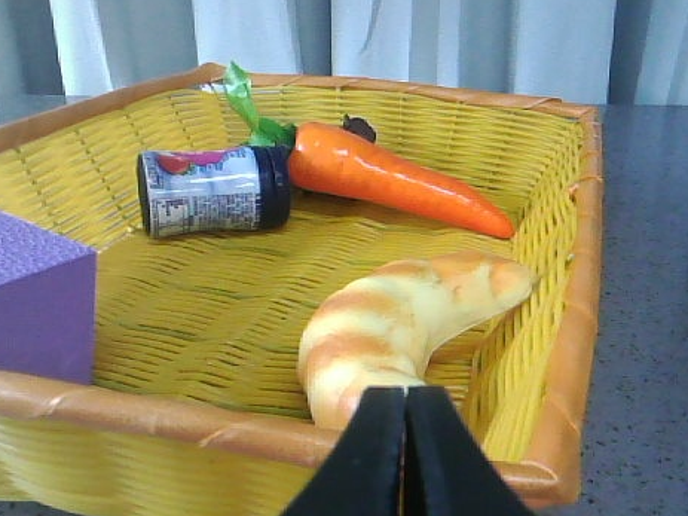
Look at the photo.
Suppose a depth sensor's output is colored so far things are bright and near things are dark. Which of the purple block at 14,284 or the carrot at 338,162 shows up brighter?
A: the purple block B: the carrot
B
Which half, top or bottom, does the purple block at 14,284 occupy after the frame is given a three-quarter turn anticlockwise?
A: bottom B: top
B
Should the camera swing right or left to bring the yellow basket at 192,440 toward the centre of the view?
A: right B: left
B
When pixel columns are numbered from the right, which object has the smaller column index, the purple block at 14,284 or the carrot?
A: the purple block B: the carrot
B
